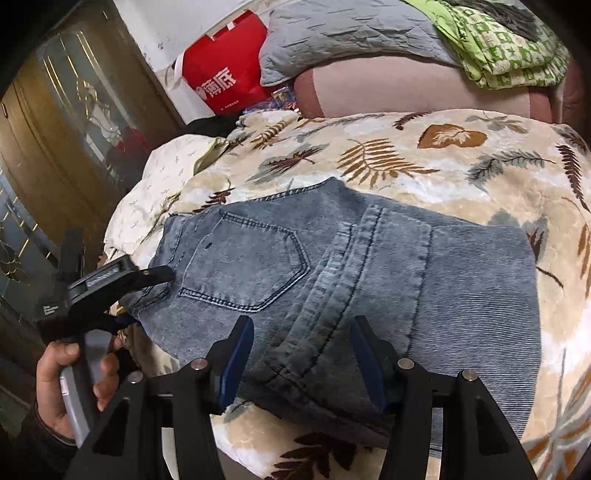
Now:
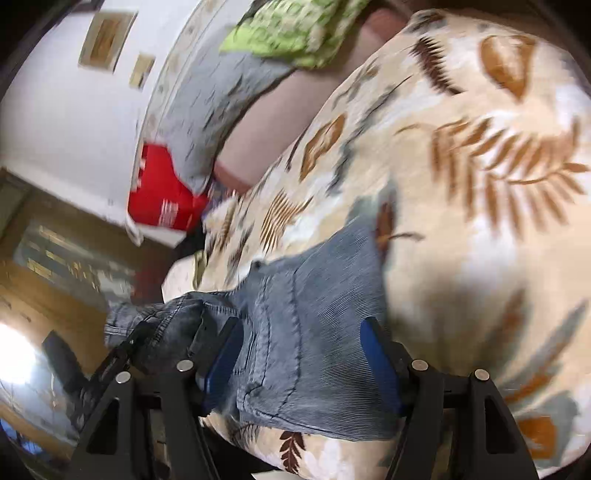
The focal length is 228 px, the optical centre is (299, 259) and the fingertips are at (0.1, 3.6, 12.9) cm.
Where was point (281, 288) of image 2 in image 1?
[407, 233]
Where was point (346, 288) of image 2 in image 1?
[506, 285]
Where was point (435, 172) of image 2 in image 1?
[579, 249]
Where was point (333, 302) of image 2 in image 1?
[487, 291]
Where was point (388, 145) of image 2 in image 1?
[548, 198]
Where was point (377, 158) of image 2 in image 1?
[527, 196]
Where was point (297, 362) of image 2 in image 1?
[407, 342]
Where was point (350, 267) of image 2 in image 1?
[510, 267]
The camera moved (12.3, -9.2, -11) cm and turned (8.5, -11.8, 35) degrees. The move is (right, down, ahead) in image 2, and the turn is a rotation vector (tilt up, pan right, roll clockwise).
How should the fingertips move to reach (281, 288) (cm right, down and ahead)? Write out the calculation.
Match in image 1: (407, 233)
Lens distortion: small
Without the rotation = (407, 233) rotated by (-8.5, 11.8, -35) degrees = (435, 187)
Parallax in x = 435 - 281 = 154 px
Pixels from centre = 435 - 299 = 136 px
Depth = (focal length * move right - pixels from centre * move ahead) / parallax = (228 * 12.3 - 136 * (-11)) / 154 = (2804.4 - (-1496)) / 154 = 4300.4 / 154 = 27.9 cm
Right of the camera = (x - centre x) * depth / focal length = (281 - 299) * 27.9 / 228 = -2.2 cm
Down from the camera = (y - centre y) * depth / focal length = (288 - 259) * 27.9 / 228 = 3.5 cm
From the fingertips = (right, down, depth) - fingertips = (-2.2, 3.5, 27.9) - (0.1, 3.6, 12.9) = (-2.3, -0.1, 15.0) cm
Would closing now pinch that exact spot? no
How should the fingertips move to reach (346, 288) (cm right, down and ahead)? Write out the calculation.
Match in image 1: (506, 285)
Lens distortion: too large to triangulate
Depth by eye ≈ 19.9 cm
Right of the camera = (x - centre x) * depth / focal length = (346 - 299) * 19.9 / 228 = 4.1 cm
Down from the camera = (y - centre y) * depth / focal length = (288 - 259) * 19.9 / 228 = 2.5 cm
From the fingertips = (right, down, depth) - fingertips = (4.1, 2.5, 19.9) - (0.1, 3.6, 12.9) = (4.0, -1.1, 7.0) cm
Would closing now pinch that exact spot? no
